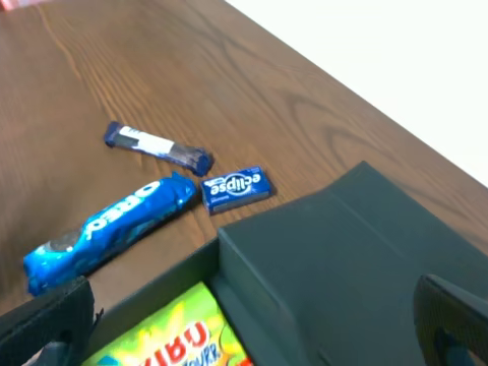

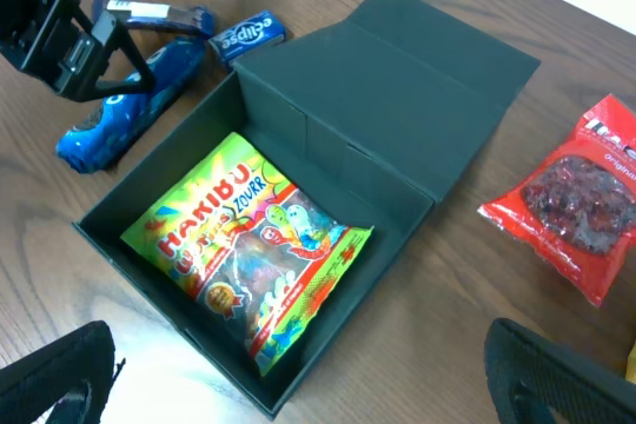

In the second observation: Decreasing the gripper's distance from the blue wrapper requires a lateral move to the left.
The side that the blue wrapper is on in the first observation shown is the left.
